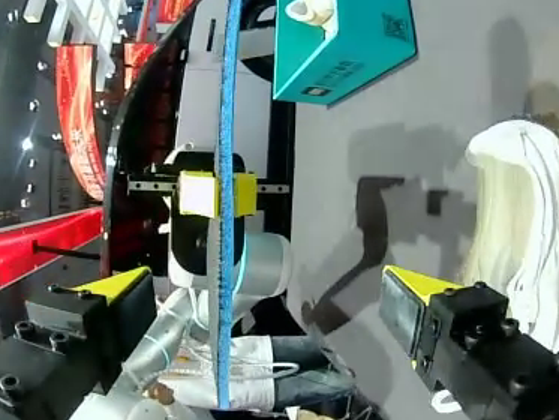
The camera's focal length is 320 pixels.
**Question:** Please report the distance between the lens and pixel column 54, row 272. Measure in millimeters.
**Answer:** 5263 mm

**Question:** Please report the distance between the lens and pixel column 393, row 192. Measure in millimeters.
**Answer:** 503 mm

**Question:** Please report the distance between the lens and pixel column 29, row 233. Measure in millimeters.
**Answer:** 4648 mm

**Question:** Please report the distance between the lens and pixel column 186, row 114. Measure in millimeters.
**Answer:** 2501 mm

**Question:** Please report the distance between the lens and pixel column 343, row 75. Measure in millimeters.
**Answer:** 536 mm

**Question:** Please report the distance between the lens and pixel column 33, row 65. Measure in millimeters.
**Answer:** 4277 mm

